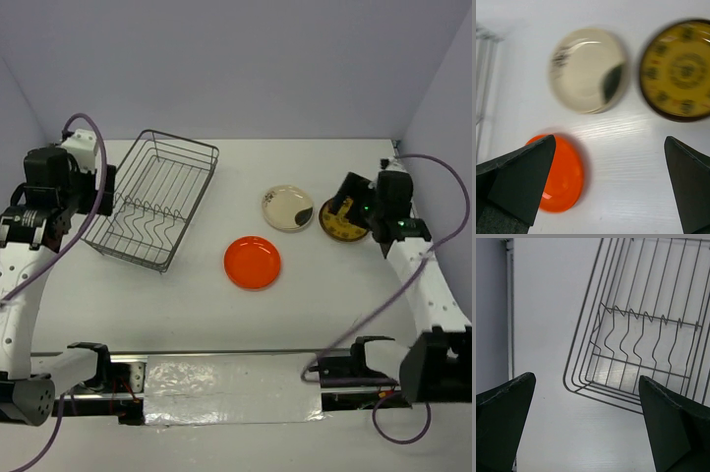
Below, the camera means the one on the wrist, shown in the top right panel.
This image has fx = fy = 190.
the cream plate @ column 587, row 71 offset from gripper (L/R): left 5 centimetres
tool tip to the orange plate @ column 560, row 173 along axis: 7 centimetres
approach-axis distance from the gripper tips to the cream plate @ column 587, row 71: 21 centimetres
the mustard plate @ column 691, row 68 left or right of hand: right
